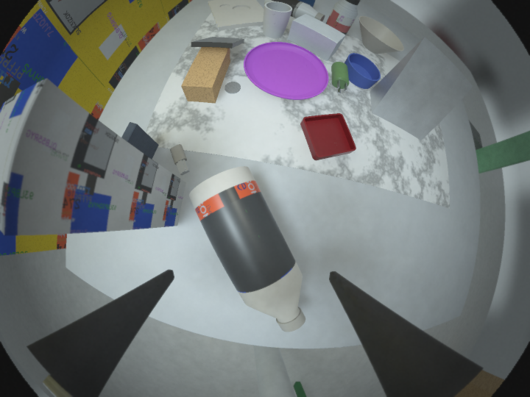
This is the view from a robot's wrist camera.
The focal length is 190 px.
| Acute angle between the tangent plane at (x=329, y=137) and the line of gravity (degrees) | 90° |
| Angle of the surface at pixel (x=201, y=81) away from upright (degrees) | 90° |
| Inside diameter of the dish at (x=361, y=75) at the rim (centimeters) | 6.4 centimetres |
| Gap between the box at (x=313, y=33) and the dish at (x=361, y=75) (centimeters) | 2.5 centimetres |
